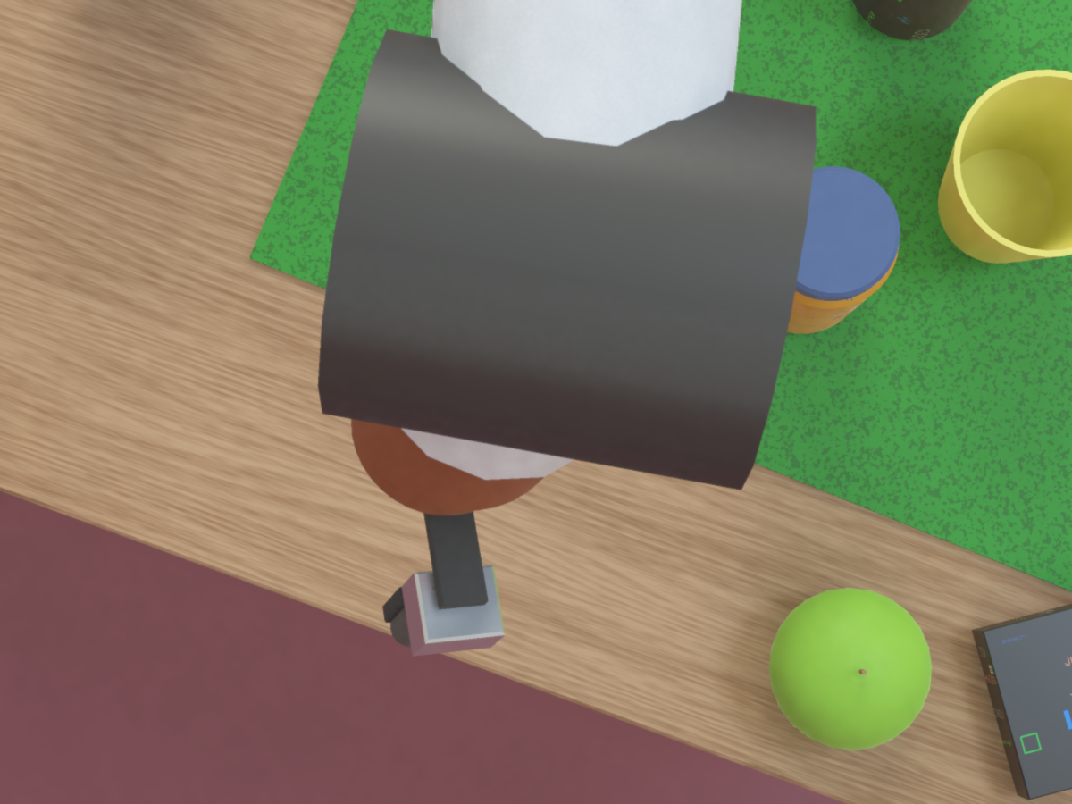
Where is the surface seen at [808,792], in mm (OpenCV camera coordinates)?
(258, 369, 2034)

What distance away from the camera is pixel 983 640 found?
3.605ft

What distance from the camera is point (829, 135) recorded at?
114.3 centimetres

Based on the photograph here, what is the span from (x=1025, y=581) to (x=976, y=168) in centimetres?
21.8

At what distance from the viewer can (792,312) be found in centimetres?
106.0

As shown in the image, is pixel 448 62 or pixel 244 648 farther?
pixel 244 648

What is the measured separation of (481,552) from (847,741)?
0.696ft

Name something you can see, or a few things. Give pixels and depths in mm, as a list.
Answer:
- cup (1013, 171): 1138 mm

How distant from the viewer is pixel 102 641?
204.4 centimetres

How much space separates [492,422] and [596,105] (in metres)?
0.086

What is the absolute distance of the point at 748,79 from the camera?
114.6 centimetres

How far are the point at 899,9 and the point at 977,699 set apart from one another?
14.10 inches

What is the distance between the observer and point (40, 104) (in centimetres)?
114.6

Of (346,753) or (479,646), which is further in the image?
(346,753)

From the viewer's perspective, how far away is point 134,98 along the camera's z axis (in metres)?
1.147

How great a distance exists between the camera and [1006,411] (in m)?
1.131

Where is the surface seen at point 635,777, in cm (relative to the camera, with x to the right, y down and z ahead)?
(9.4, 35.5, 203.5)

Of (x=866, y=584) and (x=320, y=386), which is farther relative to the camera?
(x=866, y=584)
